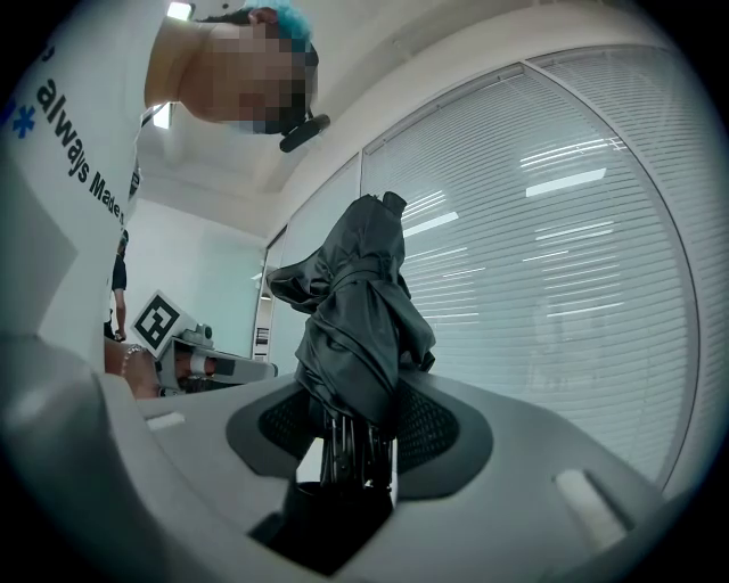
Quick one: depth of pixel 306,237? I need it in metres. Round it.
Roughly 1.44m.

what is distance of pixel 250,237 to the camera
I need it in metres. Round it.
It's roughly 2.64m from the lens.

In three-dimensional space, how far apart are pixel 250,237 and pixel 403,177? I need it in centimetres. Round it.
Looks like 292cm.

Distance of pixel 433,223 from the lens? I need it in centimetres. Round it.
It's roughly 62cm from the lens.

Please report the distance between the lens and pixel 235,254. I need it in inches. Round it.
It's about 97in away.

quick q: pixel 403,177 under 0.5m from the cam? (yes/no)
no

